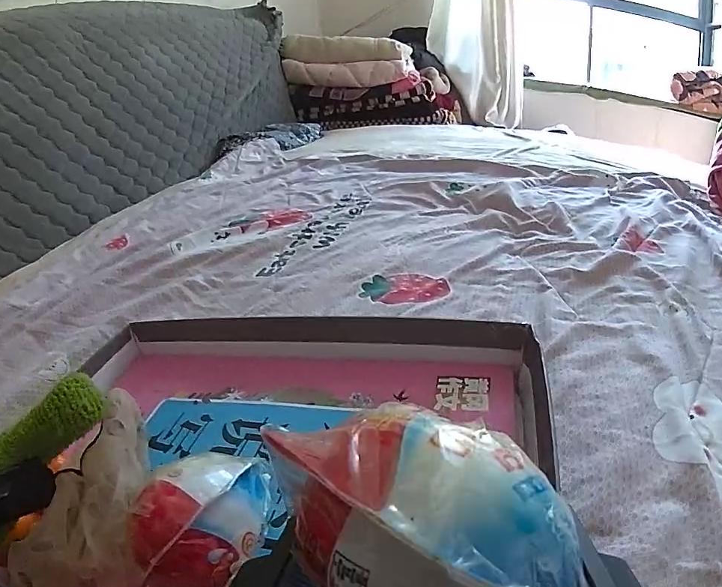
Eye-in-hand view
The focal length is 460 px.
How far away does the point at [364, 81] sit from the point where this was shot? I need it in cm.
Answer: Roughly 171.6 cm.
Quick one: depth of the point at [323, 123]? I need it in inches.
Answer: I'd say 72.7 in.
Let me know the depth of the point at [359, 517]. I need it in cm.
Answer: I'd estimate 7.3 cm.
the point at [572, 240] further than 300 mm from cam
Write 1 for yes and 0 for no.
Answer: 1
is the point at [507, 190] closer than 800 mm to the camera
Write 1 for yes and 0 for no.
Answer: 1
